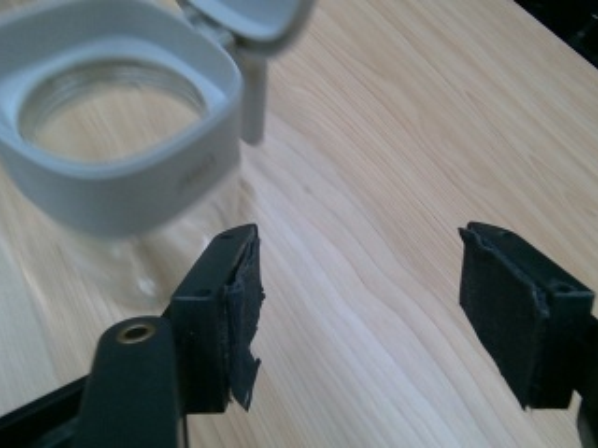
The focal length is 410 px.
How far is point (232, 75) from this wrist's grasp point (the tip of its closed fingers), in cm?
8.8

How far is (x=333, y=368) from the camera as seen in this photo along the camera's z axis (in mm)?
198

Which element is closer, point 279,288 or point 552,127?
point 279,288

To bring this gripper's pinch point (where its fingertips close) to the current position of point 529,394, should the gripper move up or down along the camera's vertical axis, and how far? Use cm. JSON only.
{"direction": "down", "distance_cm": 2.5}

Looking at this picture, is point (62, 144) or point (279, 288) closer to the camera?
point (279, 288)

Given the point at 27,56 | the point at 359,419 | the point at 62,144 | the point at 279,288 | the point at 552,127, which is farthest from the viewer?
the point at 552,127

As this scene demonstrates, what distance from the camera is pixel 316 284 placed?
0.725 feet

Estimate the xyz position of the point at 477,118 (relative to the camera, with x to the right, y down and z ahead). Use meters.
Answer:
(0.146, -0.086, 0.321)

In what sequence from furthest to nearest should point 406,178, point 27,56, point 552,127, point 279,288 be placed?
point 552,127 > point 406,178 > point 279,288 > point 27,56

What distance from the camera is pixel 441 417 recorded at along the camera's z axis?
0.194 m

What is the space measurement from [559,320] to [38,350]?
0.200m

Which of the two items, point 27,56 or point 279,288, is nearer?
point 27,56

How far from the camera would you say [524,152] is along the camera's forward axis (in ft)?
1.014

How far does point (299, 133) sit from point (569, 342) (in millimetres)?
232

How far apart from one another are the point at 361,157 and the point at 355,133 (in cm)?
2.2

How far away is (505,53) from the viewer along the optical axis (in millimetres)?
382

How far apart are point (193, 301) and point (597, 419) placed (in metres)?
0.069

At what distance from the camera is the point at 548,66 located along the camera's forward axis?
38.4 cm

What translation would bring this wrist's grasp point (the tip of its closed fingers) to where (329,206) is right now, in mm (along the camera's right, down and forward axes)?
(2, -17, 139)

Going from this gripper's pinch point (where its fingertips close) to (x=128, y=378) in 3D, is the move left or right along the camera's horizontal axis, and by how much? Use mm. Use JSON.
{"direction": "left", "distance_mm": 41}

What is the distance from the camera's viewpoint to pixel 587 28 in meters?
1.689

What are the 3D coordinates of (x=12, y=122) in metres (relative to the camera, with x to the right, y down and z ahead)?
(-0.093, -0.033, 0.138)

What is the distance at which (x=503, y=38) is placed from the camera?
1.302ft

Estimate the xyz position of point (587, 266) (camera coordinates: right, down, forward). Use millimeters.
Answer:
(194, 28, 259)

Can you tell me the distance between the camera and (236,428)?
17.9cm

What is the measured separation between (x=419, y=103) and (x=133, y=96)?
0.685 feet

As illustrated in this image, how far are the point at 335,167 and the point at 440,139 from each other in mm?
92
